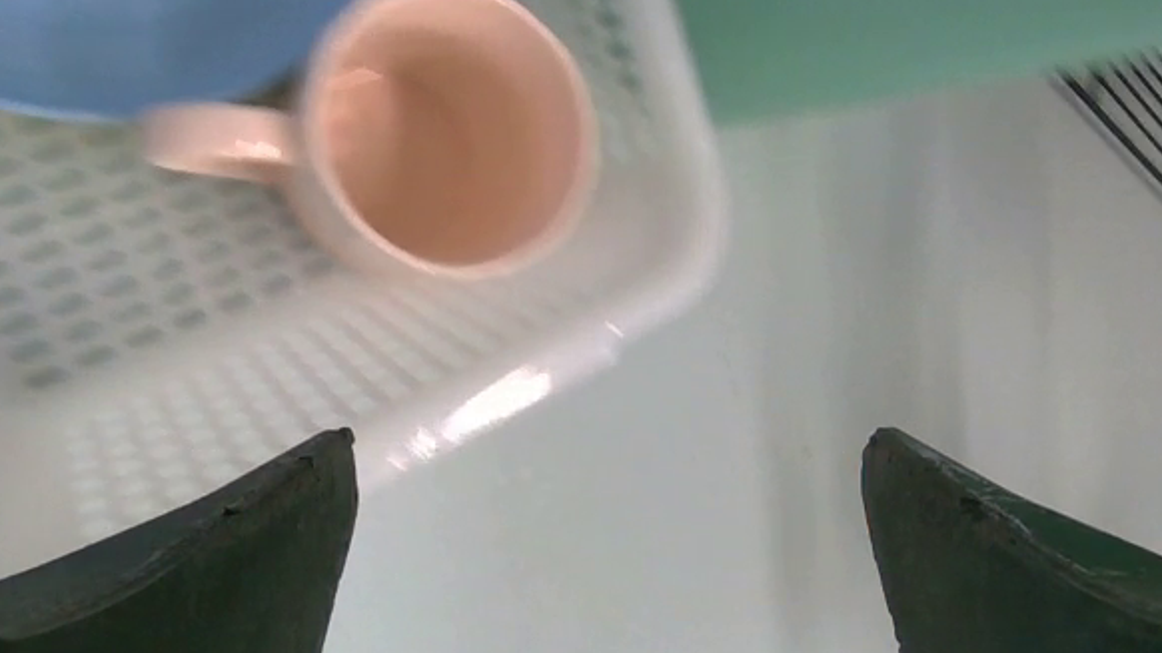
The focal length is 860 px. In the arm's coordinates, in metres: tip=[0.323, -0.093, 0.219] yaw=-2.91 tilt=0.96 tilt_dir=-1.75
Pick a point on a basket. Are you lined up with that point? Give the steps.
Basket: at (66, 324)
Where the gripper would land, going straight down: (421, 396)
Offset right in the image ≈ -0.091 m
Offset up in the image ≈ 0.020 m
Image right, in the arm's axes = (cos(yaw), sin(yaw)) = (cos(-2.91), sin(-2.91)) = (-0.973, -0.230)
Image up, in the arm's axes = (-sin(yaw), cos(yaw)) = (0.230, -0.973)
Move = offset right × image right + offset up × image up = -0.091 × (-0.973, -0.230) + 0.020 × (0.230, -0.973) = (0.093, 0.001) m
New position = tip + move = (0.323, -0.093) + (0.093, 0.001) = (0.416, -0.092) m
Distance to move = √(0.093² + 0.001²) = 0.093 m
Lined up (within 0.02 m)? 0.093 ≥ 0.02, so no
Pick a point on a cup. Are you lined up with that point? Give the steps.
Cup: at (426, 154)
Where the gripper would land, going straight down: (421, 396)
Offset right in the image ≈ 0.029 m
Offset up in the image ≈ 0.085 m
Image right, in the arm's axes = (cos(yaw), sin(yaw)) = (cos(-2.91), sin(-2.91)) = (-0.973, -0.230)
Image up, in the arm's axes = (-sin(yaw), cos(yaw)) = (0.230, -0.973)
Move = offset right × image right + offset up × image up = 0.029 × (-0.973, -0.230) + 0.085 × (0.230, -0.973) = (-0.009, -0.089) m
New position = tip + move = (0.323, -0.093) + (-0.009, -0.089) = (0.314, -0.182) m
Distance to move = √((-0.009)² + (-0.089)²) = 0.089 m
Lined up (within 0.02 m)? 0.089 ≥ 0.02, so no
